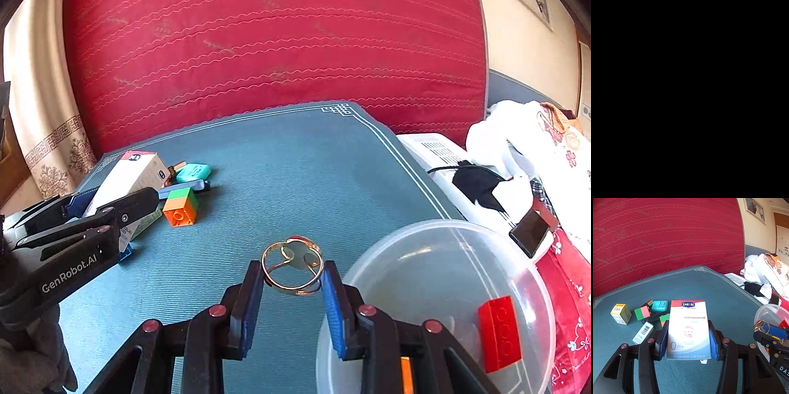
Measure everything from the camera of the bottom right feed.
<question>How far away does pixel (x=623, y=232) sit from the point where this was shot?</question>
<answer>34.4 centimeters</answer>
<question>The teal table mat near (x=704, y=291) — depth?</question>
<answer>36.2 centimeters</answer>
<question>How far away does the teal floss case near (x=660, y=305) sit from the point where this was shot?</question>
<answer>27.3 centimeters</answer>
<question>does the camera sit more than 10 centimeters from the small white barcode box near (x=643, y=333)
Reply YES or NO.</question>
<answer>YES</answer>
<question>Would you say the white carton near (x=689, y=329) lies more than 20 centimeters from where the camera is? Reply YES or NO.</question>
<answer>NO</answer>
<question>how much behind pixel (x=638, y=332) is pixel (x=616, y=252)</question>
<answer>19.0 centimeters</answer>
